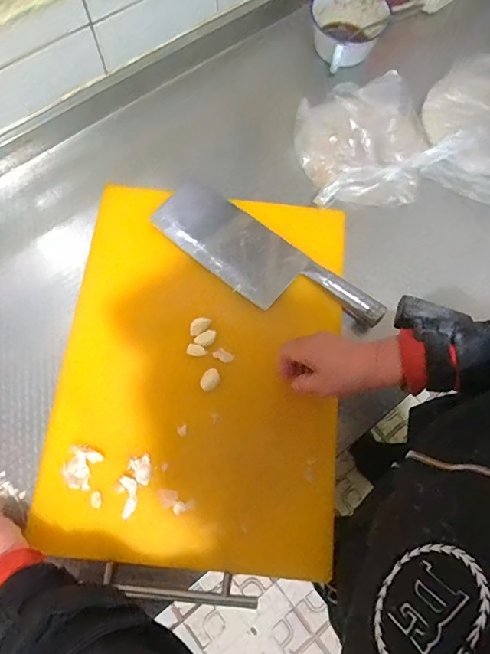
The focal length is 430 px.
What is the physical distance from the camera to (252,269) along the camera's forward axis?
0.563 m

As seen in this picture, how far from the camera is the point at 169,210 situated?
59.4cm

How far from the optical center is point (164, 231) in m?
0.579

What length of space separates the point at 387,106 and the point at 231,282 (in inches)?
13.90

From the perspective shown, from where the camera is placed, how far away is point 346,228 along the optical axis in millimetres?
584

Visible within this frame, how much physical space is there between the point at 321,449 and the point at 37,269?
0.478 meters

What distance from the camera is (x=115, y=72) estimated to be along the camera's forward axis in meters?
0.619

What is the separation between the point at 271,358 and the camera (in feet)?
1.732

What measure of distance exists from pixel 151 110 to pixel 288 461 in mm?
559

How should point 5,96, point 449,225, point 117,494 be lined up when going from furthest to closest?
point 449,225
point 5,96
point 117,494

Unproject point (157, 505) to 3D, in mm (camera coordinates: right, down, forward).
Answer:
(-97, 198, 477)

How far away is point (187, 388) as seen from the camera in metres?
0.518

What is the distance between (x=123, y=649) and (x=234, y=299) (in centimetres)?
37.0

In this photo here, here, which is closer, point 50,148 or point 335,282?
point 335,282

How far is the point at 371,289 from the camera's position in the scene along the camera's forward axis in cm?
58.2

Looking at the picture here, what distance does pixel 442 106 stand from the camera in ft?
2.086

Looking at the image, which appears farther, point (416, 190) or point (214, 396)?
point (416, 190)

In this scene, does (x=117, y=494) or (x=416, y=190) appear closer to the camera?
(x=117, y=494)

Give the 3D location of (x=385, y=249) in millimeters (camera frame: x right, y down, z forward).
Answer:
(192, -106, 587)

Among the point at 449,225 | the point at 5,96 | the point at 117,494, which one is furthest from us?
the point at 449,225

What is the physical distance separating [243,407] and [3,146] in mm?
478

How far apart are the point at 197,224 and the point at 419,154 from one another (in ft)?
1.093

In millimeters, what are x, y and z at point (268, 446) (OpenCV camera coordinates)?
(27, 140, 504)
